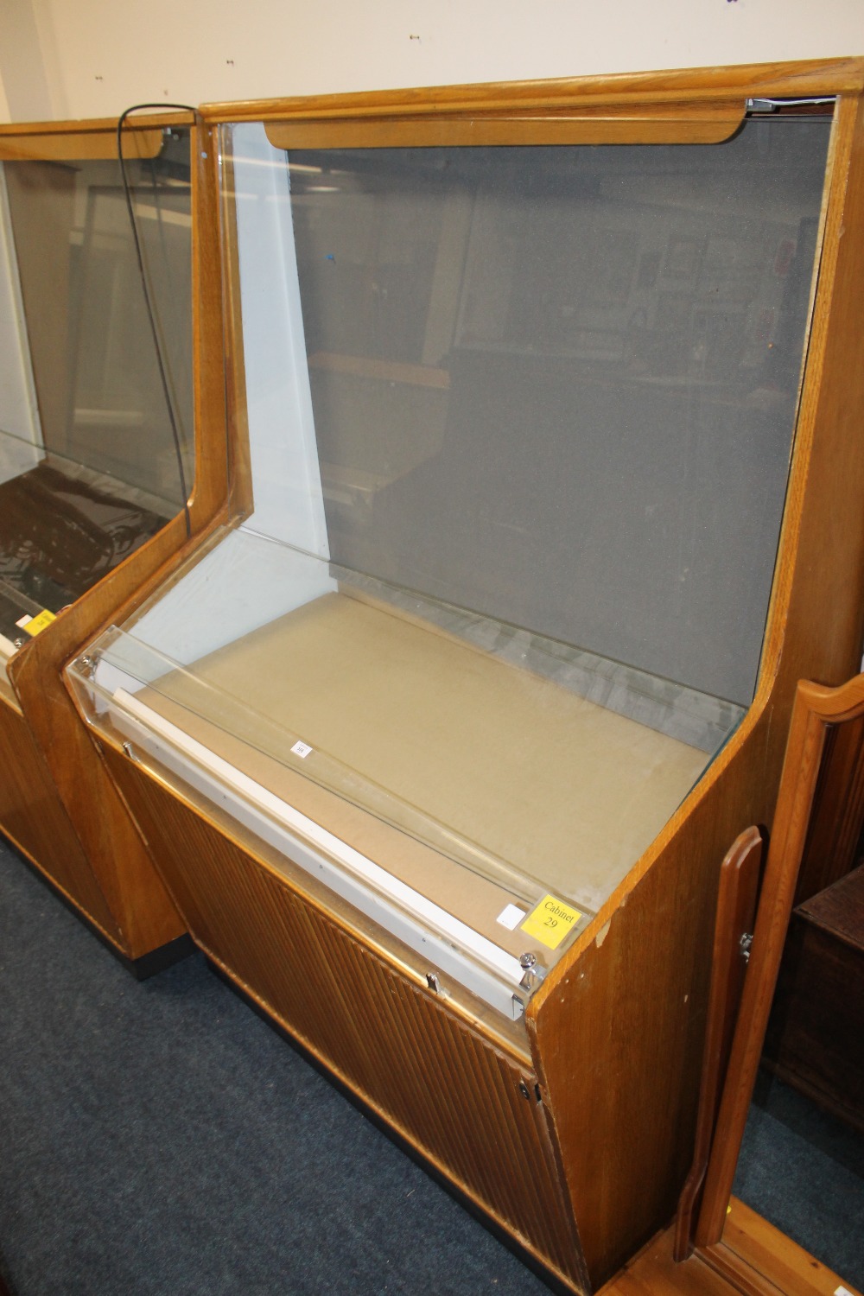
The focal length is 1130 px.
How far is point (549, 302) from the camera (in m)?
2.039
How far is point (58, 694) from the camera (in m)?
2.520
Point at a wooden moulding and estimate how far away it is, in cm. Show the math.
Pixel: (524, 126)
Edge pixels: (267, 134), (741, 118)
Apparent size = sqrt((741 - 267)^2 + (134 - 118)^2) = 474 px
Real size: about 77.8 cm
Distance from the camera = focal length * real size / apparent size = 1130 * 77.8 / 474 = 185.5 cm
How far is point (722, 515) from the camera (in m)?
1.959
